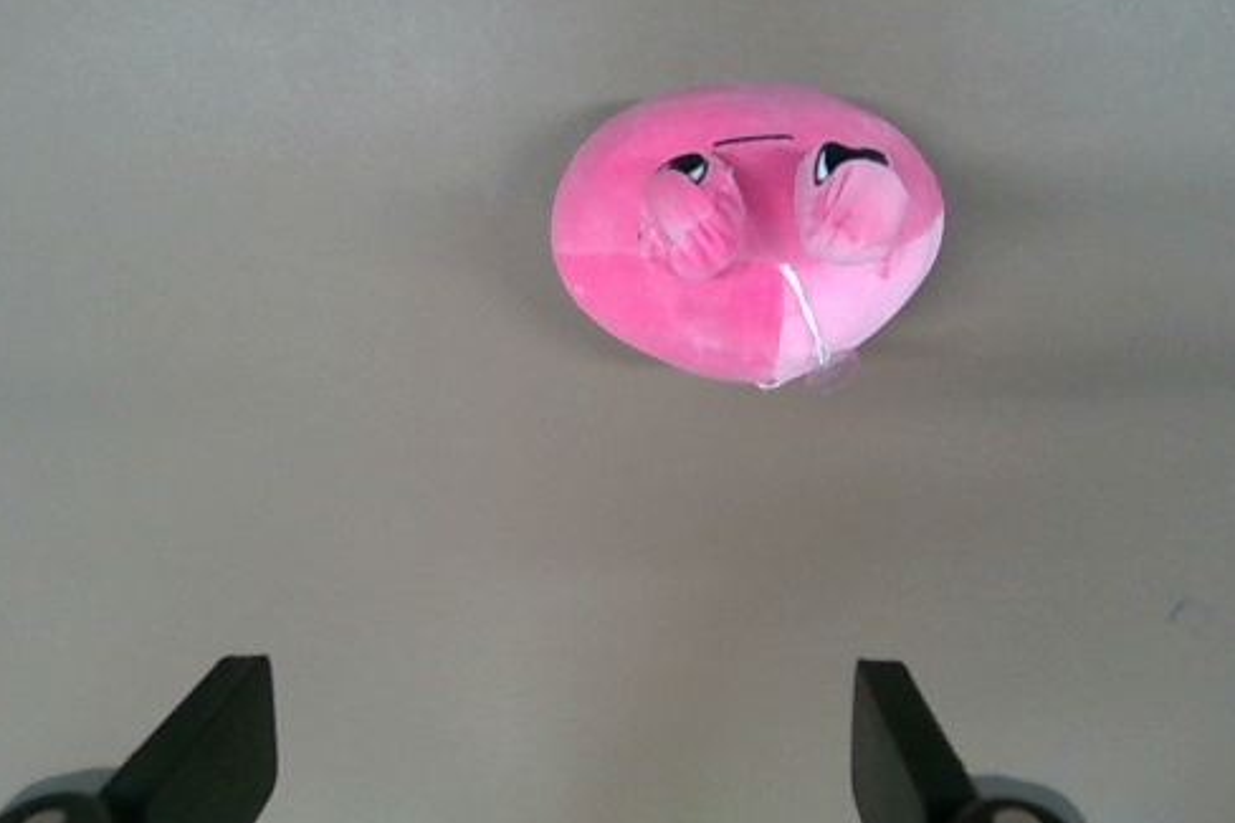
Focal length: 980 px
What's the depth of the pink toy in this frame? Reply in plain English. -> It's about 41.7cm away.
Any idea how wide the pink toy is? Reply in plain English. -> That'd be about 18.0cm.
